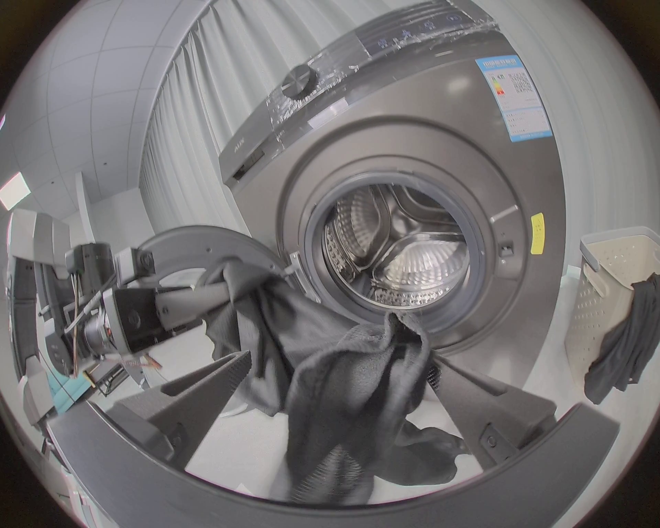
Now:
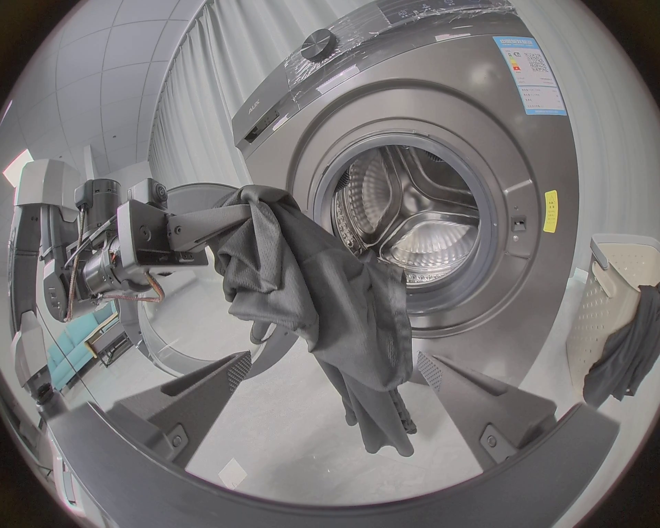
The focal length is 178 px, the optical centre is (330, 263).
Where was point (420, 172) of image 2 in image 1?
[406, 195]
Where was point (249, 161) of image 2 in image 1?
[238, 198]
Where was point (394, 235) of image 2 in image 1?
[386, 257]
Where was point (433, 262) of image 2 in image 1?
[426, 279]
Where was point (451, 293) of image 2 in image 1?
[446, 315]
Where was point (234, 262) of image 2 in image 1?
moved
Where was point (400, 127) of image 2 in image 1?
[385, 164]
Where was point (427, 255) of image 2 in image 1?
[420, 273]
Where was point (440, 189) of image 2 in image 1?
[427, 210]
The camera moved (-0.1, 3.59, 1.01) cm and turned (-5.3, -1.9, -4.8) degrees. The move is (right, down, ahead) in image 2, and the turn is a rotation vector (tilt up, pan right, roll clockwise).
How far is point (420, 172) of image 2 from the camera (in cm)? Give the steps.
Same point in image 1: (406, 195)
Lens distortion: too large to triangulate
Depth by eye ≈ 44.0 cm
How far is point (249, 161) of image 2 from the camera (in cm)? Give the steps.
Same point in image 1: (238, 198)
Lens distortion: too large to triangulate
Depth by eye ≈ 37.4 cm
